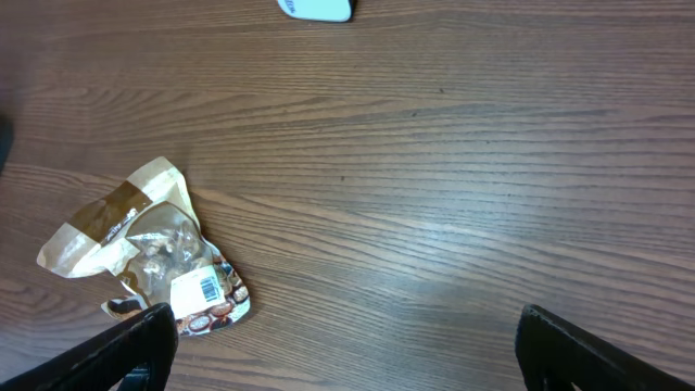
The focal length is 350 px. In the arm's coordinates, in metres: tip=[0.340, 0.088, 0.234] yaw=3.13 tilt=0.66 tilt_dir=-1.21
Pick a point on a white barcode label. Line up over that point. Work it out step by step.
White barcode label: at (197, 289)
Going straight down, the gripper lands at: (417, 277)
Gap right in the picture ~ -0.214 m
Gap up in the picture ~ -0.014 m
Picture right, in the arm's axes = (cos(yaw), sin(yaw)) = (cos(3.13), sin(3.13)) = (-1.000, 0.012)
Picture up, in the arm's axes = (-sin(yaw), cos(yaw)) = (-0.012, -1.000)
Move = gap right * picture right + gap up * picture up = -0.214 * (-1.000, 0.012) + (-0.014) * (-0.012, -1.000) = (0.214, 0.011) m
Target = tip + move = (0.340, 0.088) + (0.214, 0.011) = (0.554, 0.099) m
Length of the move = sqrt(0.214**2 + 0.011**2) = 0.214 m
Lined up before the move (within 0.02 m)? 0.214 >= 0.02, so no
